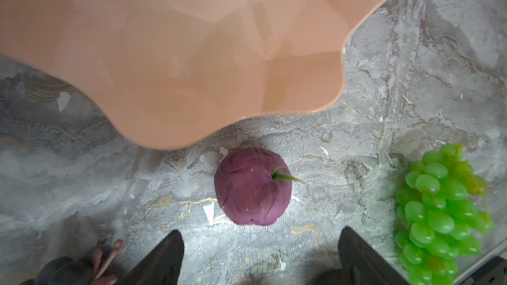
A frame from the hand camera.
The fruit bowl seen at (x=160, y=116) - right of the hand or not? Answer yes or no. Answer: No.
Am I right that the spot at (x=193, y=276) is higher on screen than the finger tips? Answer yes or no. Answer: No.
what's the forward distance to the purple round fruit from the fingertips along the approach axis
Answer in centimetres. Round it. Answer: 3 cm.
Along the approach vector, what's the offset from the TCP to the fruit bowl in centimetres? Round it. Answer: 3 cm.
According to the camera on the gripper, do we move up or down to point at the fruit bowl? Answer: Up.
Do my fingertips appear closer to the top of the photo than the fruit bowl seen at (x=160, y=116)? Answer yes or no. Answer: No.
